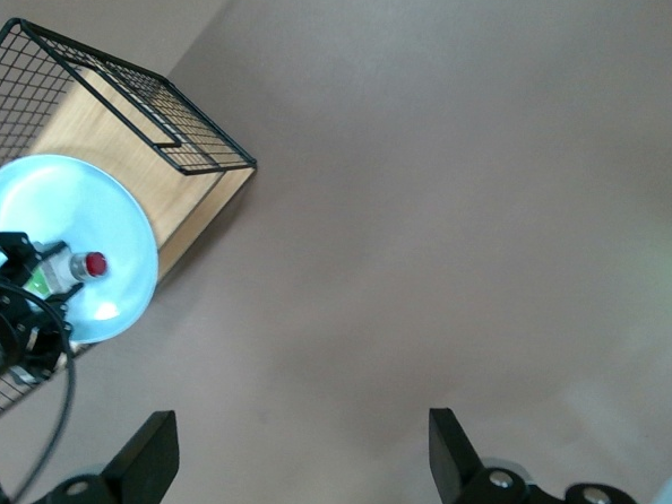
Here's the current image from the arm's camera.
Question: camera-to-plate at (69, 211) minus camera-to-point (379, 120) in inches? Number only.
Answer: -5

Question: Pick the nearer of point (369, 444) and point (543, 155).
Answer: point (543, 155)

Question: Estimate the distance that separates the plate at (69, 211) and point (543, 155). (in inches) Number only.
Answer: 21

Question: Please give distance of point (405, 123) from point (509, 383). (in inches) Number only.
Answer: 15

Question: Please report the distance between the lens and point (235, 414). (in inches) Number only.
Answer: 26

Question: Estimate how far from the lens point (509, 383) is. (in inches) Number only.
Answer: 24

